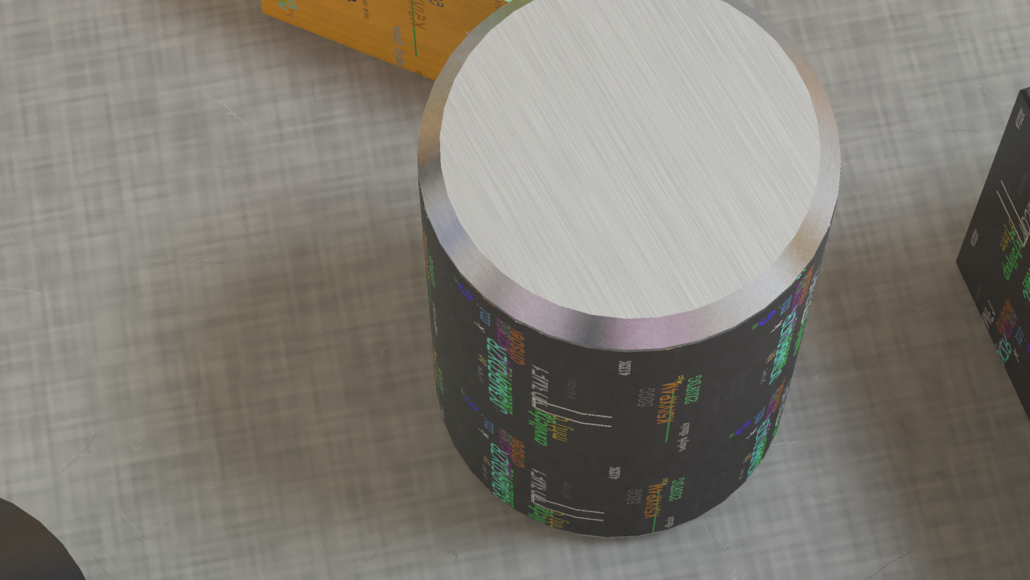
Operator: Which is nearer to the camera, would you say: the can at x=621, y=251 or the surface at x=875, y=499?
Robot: The can at x=621, y=251.
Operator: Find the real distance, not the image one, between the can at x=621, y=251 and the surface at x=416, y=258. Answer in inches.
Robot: 5.0 inches.
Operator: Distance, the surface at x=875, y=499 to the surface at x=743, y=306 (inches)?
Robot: 4.5 inches.
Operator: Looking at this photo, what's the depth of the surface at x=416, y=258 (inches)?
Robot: 22.0 inches.
